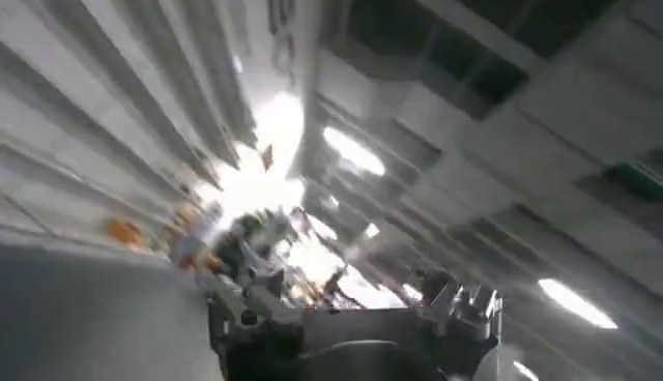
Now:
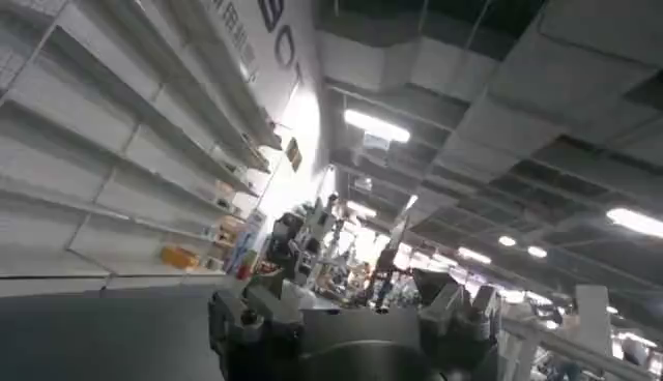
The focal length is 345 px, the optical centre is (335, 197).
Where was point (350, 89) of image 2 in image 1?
[338, 111]
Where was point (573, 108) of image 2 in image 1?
[531, 181]
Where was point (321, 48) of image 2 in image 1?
[319, 65]
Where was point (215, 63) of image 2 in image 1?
[213, 53]
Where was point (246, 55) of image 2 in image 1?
[243, 51]
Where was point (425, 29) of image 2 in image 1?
[419, 75]
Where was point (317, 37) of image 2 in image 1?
[317, 54]
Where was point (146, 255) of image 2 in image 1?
[90, 222]
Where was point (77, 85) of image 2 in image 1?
[65, 36]
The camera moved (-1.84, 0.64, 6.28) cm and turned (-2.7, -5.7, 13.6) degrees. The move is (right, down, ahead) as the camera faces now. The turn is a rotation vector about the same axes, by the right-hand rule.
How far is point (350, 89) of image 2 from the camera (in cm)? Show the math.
In image 1: (338, 111)
Lens distortion: small
Without the rotation = (338, 111) rotated by (2.7, 5.7, -13.6) degrees = (350, 91)
Shift in y = 91 - 89 = 2 px, too small to triangulate
Estimated depth ≈ 595.0 cm
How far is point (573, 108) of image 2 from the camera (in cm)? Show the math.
In image 1: (531, 181)
Lens distortion: small
Without the rotation = (531, 181) rotated by (2.7, 5.7, -13.6) degrees = (568, 110)
Shift in x = 568 - 573 = -5 px, too small to triangulate
Estimated depth ≈ 363.6 cm
